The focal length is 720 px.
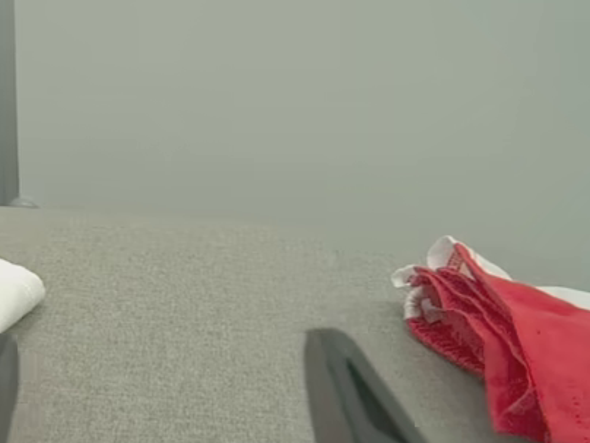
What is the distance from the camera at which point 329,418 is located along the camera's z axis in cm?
9.4

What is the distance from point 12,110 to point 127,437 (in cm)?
59.2

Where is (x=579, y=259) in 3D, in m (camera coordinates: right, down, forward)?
(0.332, 0.049, 0.953)

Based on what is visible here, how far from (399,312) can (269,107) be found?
0.442 meters

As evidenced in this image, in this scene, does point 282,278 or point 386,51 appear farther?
point 386,51

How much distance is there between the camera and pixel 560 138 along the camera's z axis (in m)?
0.885

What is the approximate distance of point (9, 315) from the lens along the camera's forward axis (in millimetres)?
313

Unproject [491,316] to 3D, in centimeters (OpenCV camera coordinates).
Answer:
(8.1, 4.1, 32.5)

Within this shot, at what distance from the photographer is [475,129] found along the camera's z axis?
0.865m

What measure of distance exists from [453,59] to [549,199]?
0.210m

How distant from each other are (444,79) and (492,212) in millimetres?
174

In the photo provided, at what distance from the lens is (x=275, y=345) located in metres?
0.362

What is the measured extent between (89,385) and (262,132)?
55.3 centimetres

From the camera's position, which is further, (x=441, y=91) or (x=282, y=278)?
(x=441, y=91)

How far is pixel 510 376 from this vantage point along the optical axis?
0.310 m

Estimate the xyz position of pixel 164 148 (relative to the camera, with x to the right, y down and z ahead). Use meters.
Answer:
(-0.147, -0.083, 0.818)

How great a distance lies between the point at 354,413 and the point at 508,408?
228 mm

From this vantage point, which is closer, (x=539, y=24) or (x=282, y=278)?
(x=282, y=278)

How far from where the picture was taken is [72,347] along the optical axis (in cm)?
32.5

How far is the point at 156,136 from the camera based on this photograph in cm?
81.1

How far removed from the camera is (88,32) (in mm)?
756
